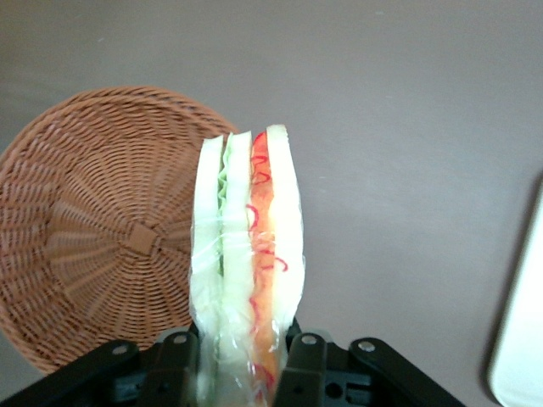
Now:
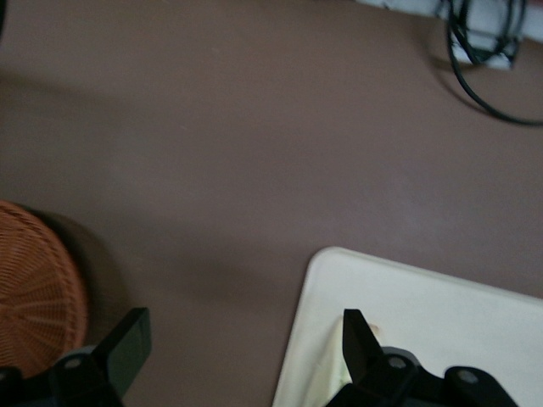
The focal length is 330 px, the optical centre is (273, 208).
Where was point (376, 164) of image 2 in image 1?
out of view
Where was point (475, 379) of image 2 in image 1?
on the gripper
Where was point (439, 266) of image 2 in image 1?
out of view
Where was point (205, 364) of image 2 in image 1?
[408, 305]
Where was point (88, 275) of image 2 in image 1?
hidden
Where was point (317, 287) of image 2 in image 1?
out of view
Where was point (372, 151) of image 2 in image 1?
out of view
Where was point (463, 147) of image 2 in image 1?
out of view
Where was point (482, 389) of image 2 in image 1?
on the gripper
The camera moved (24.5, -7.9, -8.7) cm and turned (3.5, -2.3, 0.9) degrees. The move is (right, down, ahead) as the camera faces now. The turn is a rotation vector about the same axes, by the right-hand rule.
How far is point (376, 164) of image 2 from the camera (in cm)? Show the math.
Match in image 1: out of view, so can't triangulate
Estimated depth ≈ 41.7 cm
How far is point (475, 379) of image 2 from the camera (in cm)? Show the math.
Match in image 1: it moves with the camera, so can't triangulate
Estimated depth ≈ 9.3 cm
